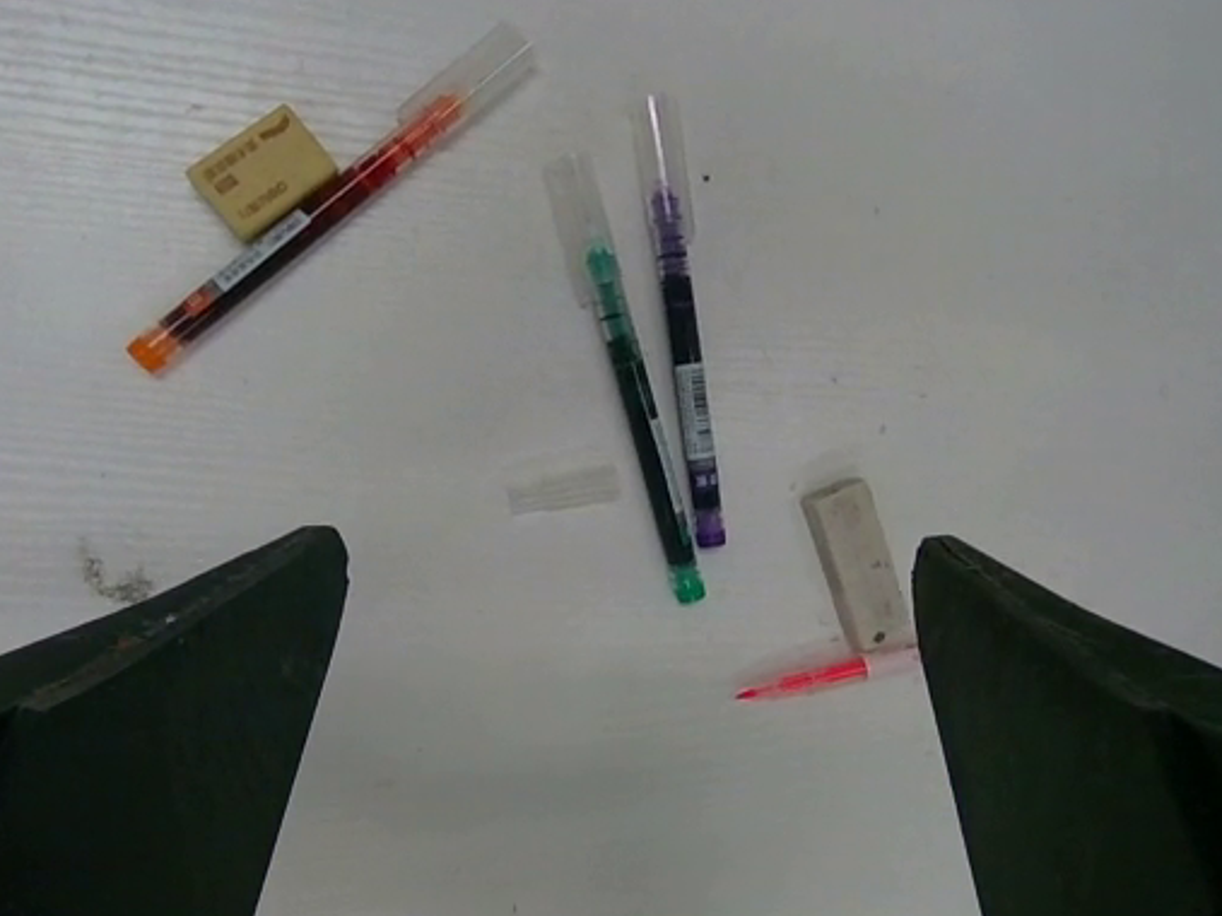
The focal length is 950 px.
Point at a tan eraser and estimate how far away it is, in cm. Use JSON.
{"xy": [261, 169], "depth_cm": 24.6}
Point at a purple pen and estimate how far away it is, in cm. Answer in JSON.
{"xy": [685, 343], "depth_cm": 29.0}
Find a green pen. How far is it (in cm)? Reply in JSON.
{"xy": [632, 415], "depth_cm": 28.7}
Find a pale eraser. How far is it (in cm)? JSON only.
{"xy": [859, 562], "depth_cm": 30.8}
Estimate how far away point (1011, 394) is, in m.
0.34
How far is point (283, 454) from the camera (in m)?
0.26
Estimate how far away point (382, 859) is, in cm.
26.9
